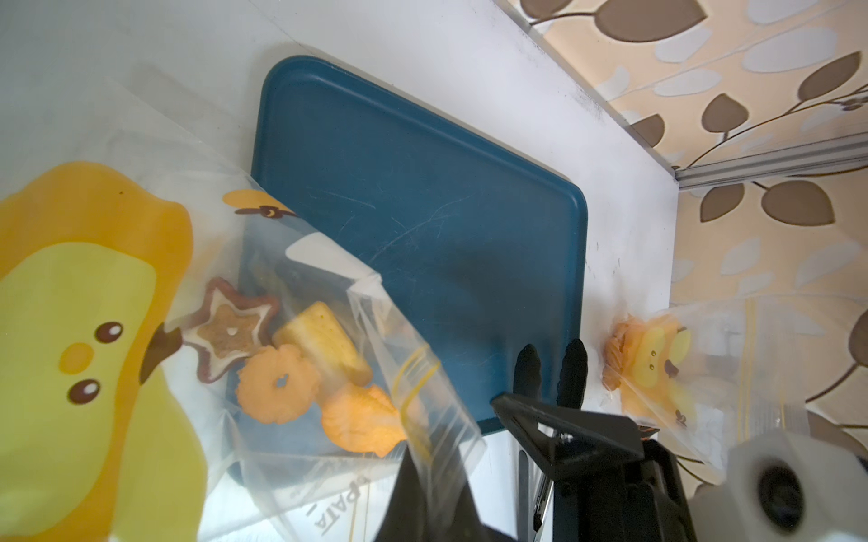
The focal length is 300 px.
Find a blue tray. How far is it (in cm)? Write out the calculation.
Position in the image: (468, 224)
Edge pixels: (301, 56), (564, 347)
Apparent span = sqrt((564 - 301)**2 + (347 - 56)**2) = 392 px
Actual span ~ 38.4 cm
Depth = focal length * actual span / apparent span = 300 * 38.4 / 392 = 29.4 cm
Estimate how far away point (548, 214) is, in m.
0.36
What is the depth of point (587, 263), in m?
0.42
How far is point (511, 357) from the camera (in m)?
0.33
